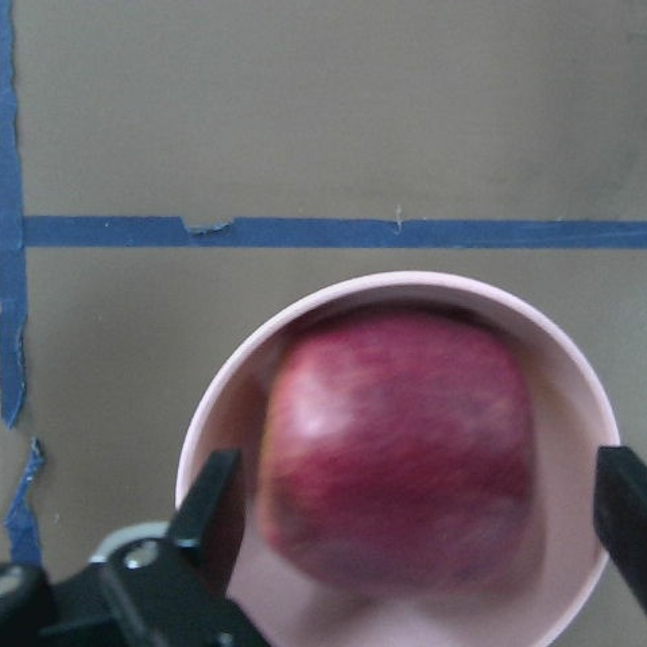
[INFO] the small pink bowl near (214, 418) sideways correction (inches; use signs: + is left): +2.1
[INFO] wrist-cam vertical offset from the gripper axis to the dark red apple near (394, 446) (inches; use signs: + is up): +0.3
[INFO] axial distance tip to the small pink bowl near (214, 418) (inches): 0.2
